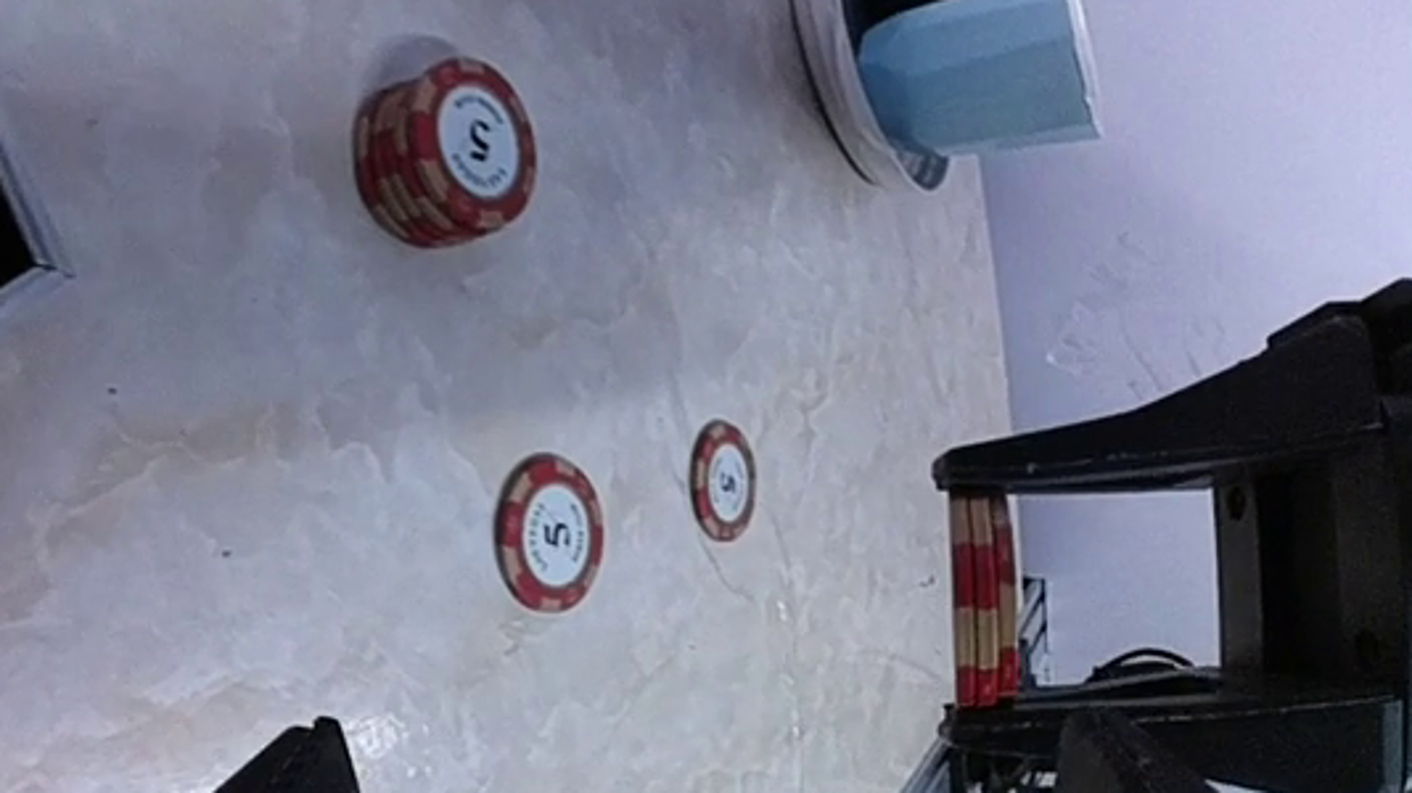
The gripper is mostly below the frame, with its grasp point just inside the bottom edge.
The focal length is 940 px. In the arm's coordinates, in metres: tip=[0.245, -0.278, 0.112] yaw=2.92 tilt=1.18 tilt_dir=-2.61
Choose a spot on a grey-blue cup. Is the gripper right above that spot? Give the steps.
Grey-blue cup: pixel (984, 70)
Spot straight below the gripper: (196, 672)
Offset right in the picture ≈ 0.292 m
Offset up in the picture ≈ 0.226 m
Picture right, in the arm's axes = (cos(yaw), sin(yaw)) = (cos(2.92), sin(2.92)) = (-0.976, 0.220)
Picture up, in the arm's axes = (-sin(yaw), cos(yaw)) = (-0.220, -0.976)
Move = offset right × picture right + offset up × picture up = 0.292 × (-0.976, 0.220) + 0.226 × (-0.220, -0.976) = (-0.335, -0.156) m
Target = tip + move = (0.245, -0.278) + (-0.335, -0.156) = (-0.090, -0.434) m
Distance to move = √((-0.335)² + (-0.156)²) = 0.370 m
Lined up (within 0.02 m)? 0.370 ≥ 0.02, so no
